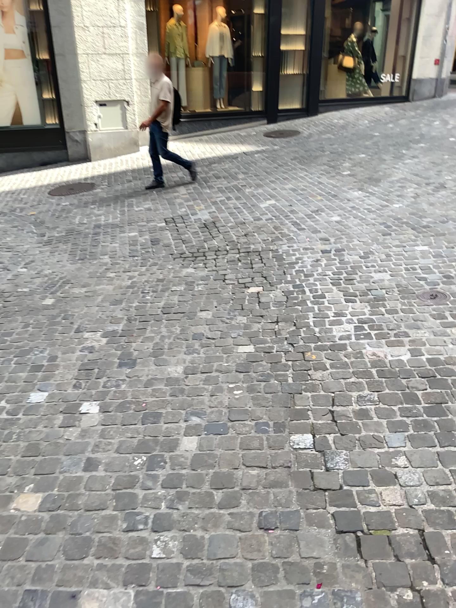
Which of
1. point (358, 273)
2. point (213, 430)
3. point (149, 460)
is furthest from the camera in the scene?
point (358, 273)

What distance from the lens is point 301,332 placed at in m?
3.12

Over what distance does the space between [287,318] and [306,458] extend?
52.6 inches

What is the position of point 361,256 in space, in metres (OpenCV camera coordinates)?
(1.13, -0.34, 4.24)

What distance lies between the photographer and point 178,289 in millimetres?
3959

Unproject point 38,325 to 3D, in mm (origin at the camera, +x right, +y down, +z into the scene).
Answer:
(-1338, 198, 3576)

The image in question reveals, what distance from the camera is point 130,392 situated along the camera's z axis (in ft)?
8.74

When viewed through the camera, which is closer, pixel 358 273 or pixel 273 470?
pixel 273 470

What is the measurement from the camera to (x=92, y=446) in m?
2.26

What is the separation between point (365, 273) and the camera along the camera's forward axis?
3.90 metres

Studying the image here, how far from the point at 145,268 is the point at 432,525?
129 inches

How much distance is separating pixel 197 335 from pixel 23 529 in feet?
5.19

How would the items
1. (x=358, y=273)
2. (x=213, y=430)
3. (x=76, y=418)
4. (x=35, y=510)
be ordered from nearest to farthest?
1. (x=35, y=510)
2. (x=213, y=430)
3. (x=76, y=418)
4. (x=358, y=273)

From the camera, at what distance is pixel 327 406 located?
7.91 feet

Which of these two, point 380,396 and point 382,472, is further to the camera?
point 380,396

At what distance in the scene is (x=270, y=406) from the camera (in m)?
2.45

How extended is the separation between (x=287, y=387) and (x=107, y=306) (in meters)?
1.73

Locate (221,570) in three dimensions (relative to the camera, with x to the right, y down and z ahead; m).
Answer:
(-0.02, 0.89, 1.65)

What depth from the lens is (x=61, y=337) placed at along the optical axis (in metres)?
3.36

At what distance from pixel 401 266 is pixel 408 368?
1.50 meters

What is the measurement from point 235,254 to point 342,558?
3.25m

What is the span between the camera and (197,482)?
201 cm

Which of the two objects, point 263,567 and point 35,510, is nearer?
point 263,567
